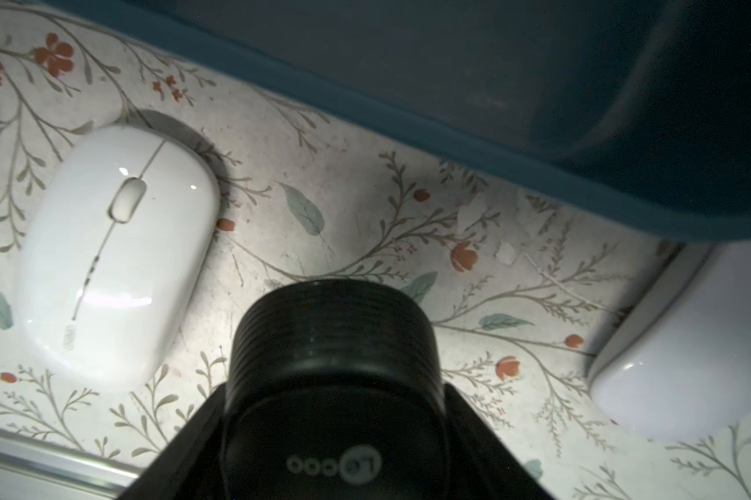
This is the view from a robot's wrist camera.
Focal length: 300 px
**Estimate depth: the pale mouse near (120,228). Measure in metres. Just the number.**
0.106

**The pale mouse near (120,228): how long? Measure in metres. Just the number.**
0.092

